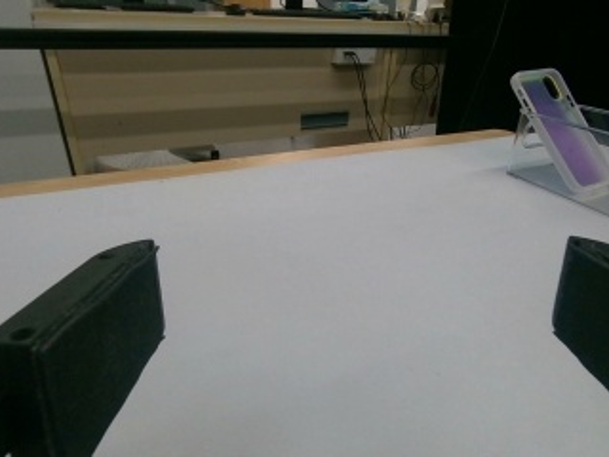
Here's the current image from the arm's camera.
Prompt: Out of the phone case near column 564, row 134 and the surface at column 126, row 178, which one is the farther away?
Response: The surface at column 126, row 178

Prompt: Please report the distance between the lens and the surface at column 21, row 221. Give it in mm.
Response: 336 millimeters

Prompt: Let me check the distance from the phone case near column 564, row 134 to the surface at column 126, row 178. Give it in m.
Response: 0.478 meters

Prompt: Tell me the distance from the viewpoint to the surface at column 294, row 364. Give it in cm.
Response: 21.2 centimeters

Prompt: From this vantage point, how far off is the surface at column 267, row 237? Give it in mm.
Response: 327 millimeters

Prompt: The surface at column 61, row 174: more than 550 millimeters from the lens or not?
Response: Yes

